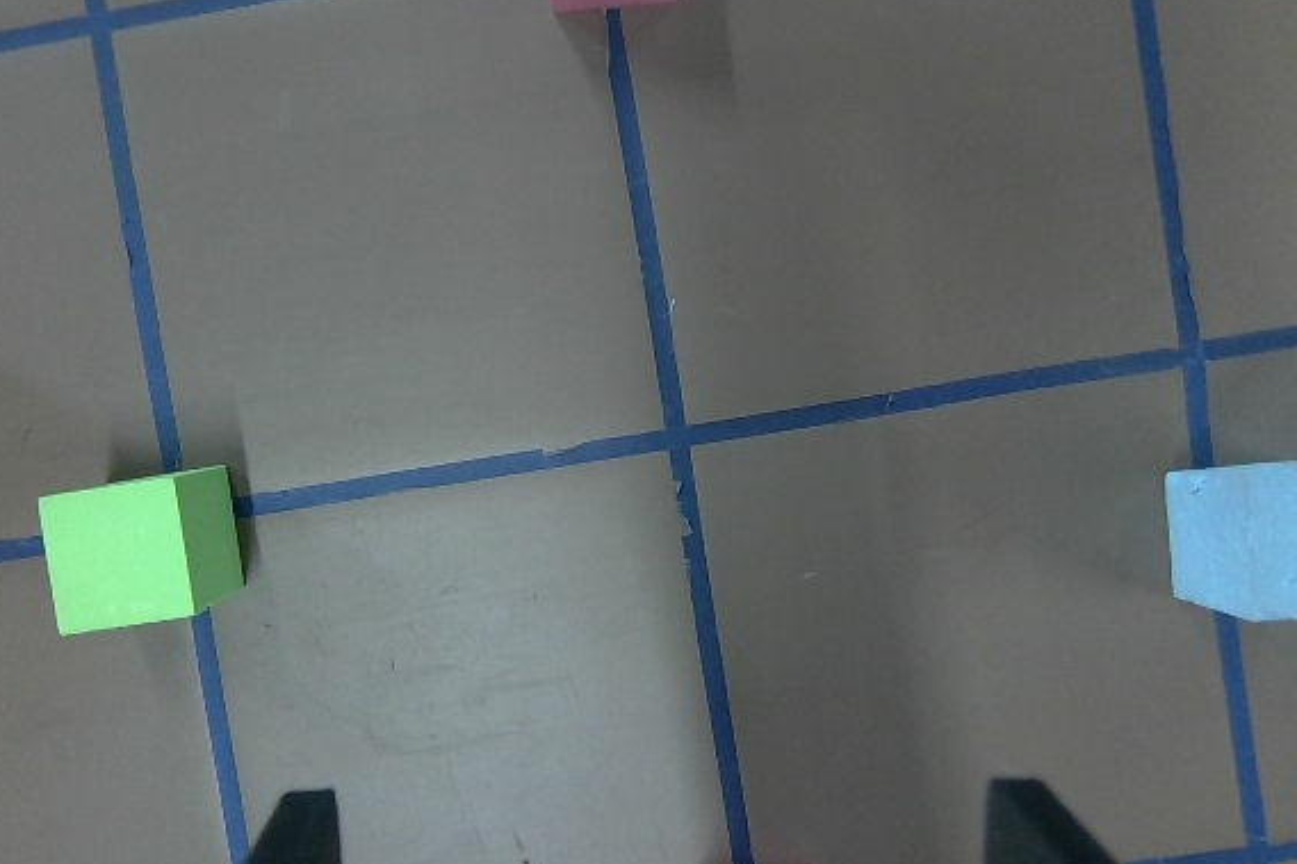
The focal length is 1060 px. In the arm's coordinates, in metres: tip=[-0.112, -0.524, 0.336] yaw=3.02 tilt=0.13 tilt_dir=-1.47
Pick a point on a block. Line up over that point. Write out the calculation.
Block: at (140, 550)
Going straight down, the gripper lands at: (628, 556)
Gap right in the picture ≈ -0.207 m
Gap up in the picture ≈ 0.013 m
Picture right, in the arm's axes = (cos(yaw), sin(yaw)) = (cos(3.02), sin(3.02)) = (-0.993, 0.121)
Picture up, in the arm's axes = (-sin(yaw), cos(yaw)) = (-0.121, -0.993)
Move = gap right × picture right + gap up × picture up = -0.207 × (-0.993, 0.121) + 0.013 × (-0.121, -0.993) = (0.204, -0.038) m
New position = tip + move = (-0.112, -0.524) + (0.204, -0.038) = (0.092, -0.562) m
Distance to move = √(0.204² + (-0.038)²) = 0.208 m
Lined up before the move (within 0.02 m)? 0.208 ≥ 0.02, so no
